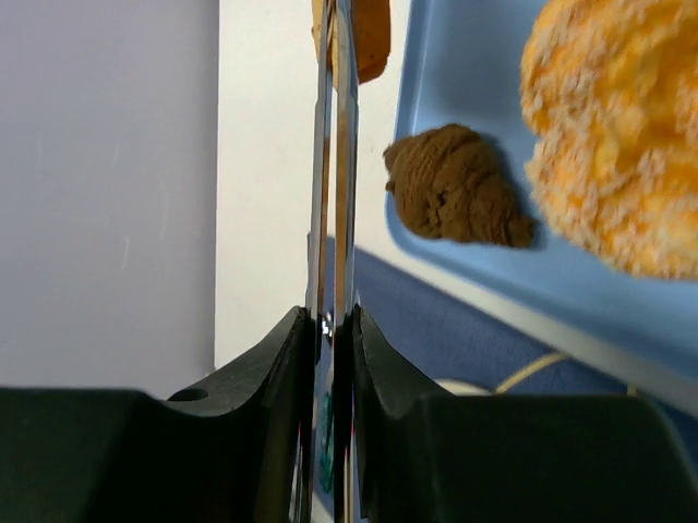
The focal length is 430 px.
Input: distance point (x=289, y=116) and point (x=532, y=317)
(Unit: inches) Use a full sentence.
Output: A string stretched from point (x=289, y=116) to point (x=532, y=317) would measure 13.5 inches.
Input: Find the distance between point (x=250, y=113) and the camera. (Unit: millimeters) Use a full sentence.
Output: The camera is separated from point (x=250, y=113) by 555 millimeters.
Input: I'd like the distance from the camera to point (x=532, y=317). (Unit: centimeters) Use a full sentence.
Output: Measured from the camera, point (x=532, y=317) is 24.8 centimeters away.
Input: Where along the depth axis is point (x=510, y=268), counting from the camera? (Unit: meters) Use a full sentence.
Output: Point (x=510, y=268) is at a depth of 0.254 meters.
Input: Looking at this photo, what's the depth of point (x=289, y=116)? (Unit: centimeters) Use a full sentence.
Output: The camera is separated from point (x=289, y=116) by 46.9 centimeters.
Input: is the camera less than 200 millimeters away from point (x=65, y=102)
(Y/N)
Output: N
